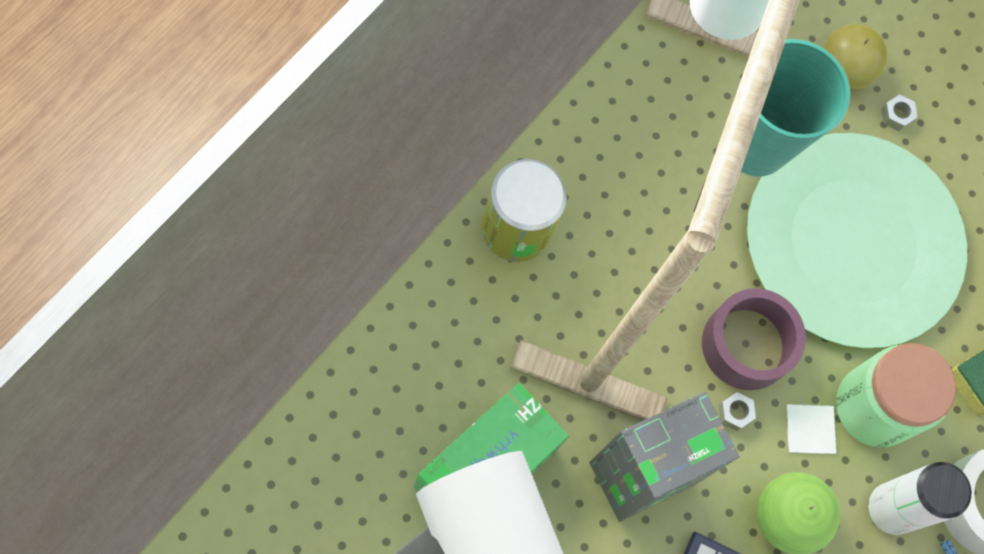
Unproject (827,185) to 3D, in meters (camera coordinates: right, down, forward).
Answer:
(0.363, -0.099, 1.539)

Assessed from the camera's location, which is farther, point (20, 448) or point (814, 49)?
point (20, 448)

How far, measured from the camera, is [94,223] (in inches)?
93.82

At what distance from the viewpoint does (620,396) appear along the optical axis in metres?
1.44

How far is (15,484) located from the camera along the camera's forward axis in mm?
1239

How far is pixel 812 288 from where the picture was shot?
4.921 feet

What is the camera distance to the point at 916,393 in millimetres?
1367

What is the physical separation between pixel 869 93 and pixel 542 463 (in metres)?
0.56

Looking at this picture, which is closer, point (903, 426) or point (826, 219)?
point (903, 426)

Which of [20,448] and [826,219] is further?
[826,219]

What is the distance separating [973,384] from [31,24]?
5.696ft

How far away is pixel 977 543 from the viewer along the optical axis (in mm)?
1411

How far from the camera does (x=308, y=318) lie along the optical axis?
1.79m

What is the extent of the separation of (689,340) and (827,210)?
21.6cm

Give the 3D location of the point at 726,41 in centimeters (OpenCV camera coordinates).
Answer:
(25.9, -25.9, 156.8)

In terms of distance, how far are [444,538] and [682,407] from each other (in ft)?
1.88

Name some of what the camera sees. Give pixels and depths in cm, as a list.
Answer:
- nut (746, 407): 144.8 cm

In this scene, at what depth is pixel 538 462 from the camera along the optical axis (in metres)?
1.34
